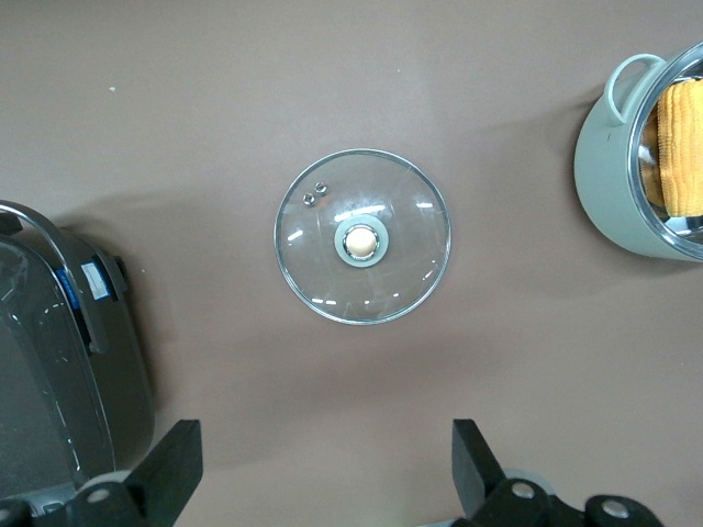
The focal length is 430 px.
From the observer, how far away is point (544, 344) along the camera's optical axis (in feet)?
1.970

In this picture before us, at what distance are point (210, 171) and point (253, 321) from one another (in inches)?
8.38

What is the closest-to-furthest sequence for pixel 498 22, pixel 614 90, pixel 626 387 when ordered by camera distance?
pixel 614 90, pixel 498 22, pixel 626 387

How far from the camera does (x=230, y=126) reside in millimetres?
564

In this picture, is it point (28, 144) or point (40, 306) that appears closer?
point (40, 306)

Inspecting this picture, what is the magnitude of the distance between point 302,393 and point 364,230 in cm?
25.4

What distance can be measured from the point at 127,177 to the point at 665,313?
0.767 m

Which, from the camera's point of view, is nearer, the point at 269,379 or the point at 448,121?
the point at 448,121

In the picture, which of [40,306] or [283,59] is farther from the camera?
[283,59]

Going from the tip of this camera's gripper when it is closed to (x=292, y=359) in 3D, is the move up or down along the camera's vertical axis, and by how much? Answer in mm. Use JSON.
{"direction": "down", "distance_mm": 68}

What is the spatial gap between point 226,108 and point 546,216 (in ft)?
1.486

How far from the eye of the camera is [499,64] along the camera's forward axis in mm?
551

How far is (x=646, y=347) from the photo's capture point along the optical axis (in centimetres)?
59.9

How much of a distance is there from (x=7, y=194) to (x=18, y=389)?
0.304 meters

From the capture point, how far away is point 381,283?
1.940 ft

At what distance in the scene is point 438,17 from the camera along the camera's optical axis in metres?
0.543

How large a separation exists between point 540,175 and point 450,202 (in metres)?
0.126

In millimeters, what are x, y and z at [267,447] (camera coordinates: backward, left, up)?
(-627, 130, -265)

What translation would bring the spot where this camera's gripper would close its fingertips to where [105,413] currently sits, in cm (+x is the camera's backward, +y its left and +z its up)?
(-30.4, 26.6, -9.9)

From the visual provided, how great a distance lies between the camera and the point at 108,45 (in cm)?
55.1

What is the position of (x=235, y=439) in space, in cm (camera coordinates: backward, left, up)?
(-62.6, 17.7, -25.3)

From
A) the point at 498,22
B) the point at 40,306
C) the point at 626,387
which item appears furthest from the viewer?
the point at 626,387

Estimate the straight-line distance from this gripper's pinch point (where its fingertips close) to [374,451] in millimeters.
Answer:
508

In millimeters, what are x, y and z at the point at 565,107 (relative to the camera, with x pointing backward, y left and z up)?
(-557, -277, 213)

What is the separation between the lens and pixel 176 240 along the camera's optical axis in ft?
1.921

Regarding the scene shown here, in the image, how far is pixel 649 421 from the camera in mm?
614

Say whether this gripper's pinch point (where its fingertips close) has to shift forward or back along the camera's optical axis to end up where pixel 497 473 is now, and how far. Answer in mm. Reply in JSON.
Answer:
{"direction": "back", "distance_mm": 50}
